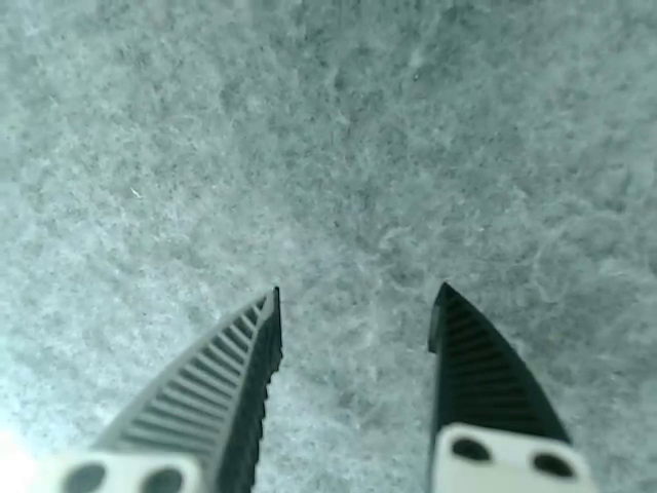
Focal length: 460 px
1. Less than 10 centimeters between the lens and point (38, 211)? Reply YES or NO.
NO.
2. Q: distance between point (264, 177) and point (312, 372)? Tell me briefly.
7.2 centimeters
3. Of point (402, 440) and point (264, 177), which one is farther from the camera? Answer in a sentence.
Point (402, 440) is further.
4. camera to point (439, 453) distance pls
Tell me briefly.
7.3 centimeters, roughly.
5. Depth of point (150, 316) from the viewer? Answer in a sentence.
It's roughly 16.2 centimeters from the lens.
